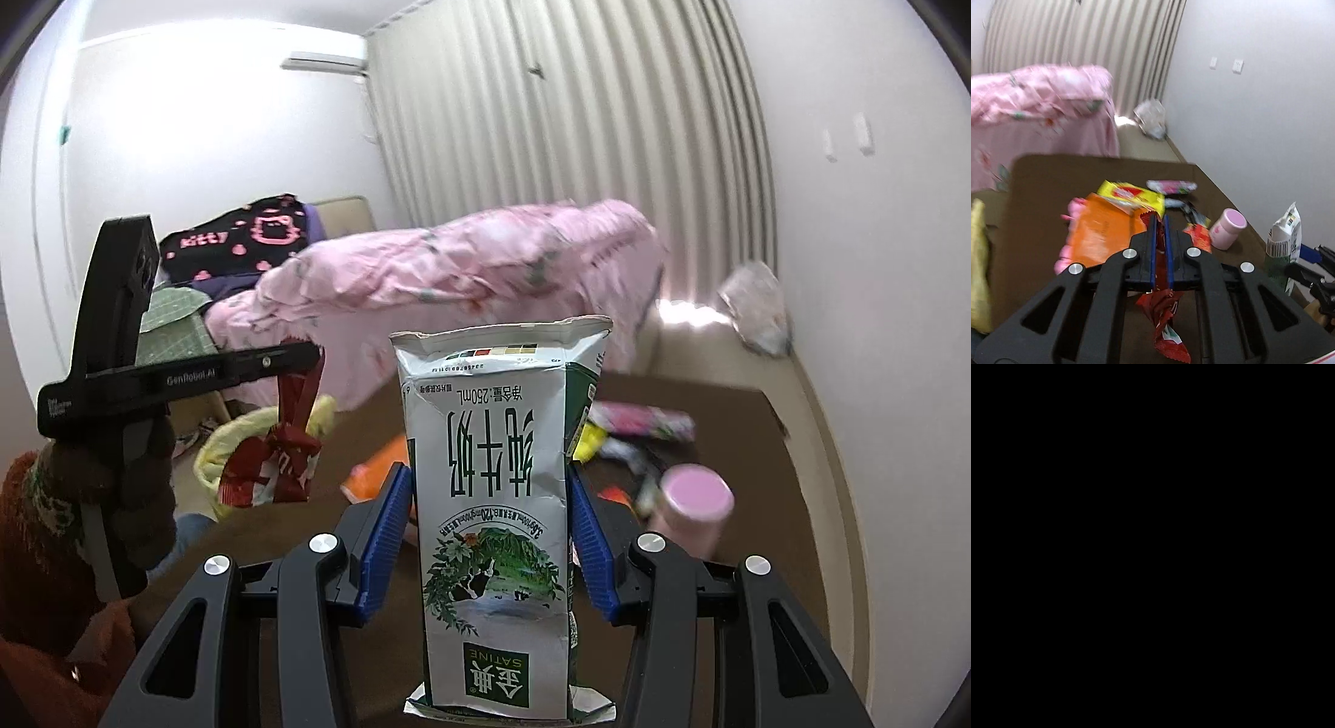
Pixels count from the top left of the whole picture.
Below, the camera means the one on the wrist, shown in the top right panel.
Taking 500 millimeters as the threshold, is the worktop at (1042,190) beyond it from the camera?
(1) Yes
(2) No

(2) No

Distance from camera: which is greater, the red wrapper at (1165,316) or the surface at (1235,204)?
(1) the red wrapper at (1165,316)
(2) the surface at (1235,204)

(2) the surface at (1235,204)

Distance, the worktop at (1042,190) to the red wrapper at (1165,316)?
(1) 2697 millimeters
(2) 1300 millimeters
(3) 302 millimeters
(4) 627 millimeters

(3) 302 millimeters

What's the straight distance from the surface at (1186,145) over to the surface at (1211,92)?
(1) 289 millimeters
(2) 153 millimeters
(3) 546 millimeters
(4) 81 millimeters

(3) 546 millimeters

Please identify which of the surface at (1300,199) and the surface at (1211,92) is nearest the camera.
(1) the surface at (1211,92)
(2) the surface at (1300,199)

(2) the surface at (1300,199)

